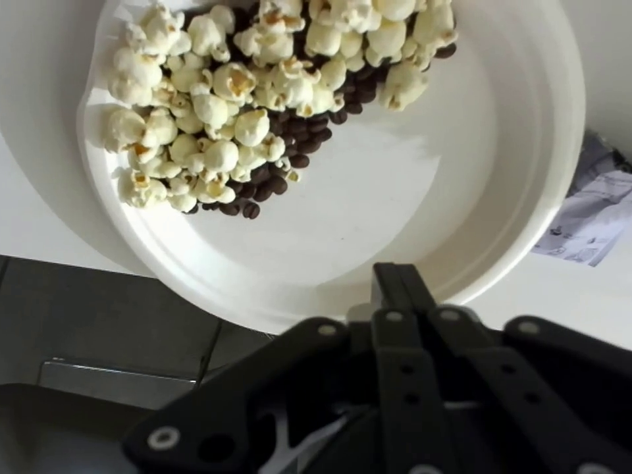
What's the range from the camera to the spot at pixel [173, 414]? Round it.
Estimated at 9 cm.

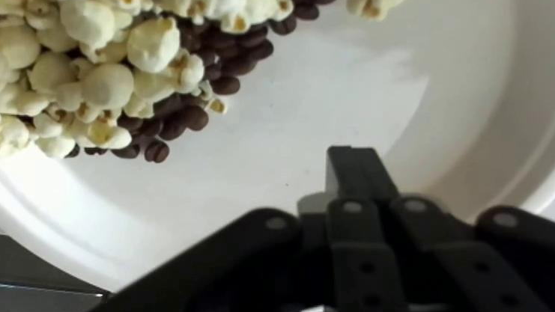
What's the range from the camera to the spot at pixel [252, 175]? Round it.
Estimated at 21 cm.

